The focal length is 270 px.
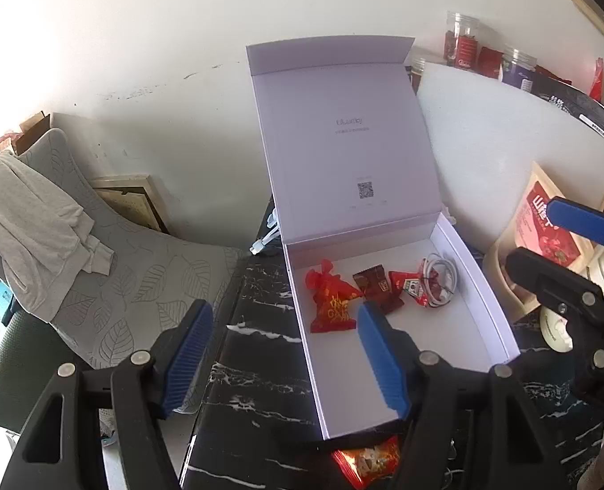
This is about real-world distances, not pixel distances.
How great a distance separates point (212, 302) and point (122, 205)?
19.05 inches

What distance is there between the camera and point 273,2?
1.083 feet

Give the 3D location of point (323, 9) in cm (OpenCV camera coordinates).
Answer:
(4.4, -39.6, 33.2)

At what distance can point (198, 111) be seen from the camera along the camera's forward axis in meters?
0.53

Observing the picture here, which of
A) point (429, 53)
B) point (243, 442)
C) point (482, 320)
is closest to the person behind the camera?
point (243, 442)

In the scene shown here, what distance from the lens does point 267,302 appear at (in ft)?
1.12

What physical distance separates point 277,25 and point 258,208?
0.48m

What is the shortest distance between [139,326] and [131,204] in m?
0.41

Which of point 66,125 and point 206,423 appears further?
point 66,125

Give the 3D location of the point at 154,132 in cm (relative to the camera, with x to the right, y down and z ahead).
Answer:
(-38.0, -28.6, 58.6)

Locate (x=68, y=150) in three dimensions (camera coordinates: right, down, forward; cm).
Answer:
(-66.9, -26.1, 53.3)

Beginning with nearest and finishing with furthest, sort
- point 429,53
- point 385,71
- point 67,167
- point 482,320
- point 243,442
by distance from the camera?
1. point 243,442
2. point 482,320
3. point 385,71
4. point 429,53
5. point 67,167

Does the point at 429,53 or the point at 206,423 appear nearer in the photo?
the point at 206,423

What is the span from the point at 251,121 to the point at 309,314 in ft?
1.39

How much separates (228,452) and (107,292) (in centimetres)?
61.8

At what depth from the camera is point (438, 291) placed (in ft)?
1.01

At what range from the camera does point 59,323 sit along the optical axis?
0.48 m

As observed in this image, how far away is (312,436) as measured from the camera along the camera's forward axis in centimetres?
23.5

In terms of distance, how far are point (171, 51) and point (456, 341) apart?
2.316 feet

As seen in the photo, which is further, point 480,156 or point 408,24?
point 408,24

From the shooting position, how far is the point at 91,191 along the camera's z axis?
2.057 ft

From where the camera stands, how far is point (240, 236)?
85.2 centimetres

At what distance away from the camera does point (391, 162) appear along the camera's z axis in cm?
32.5
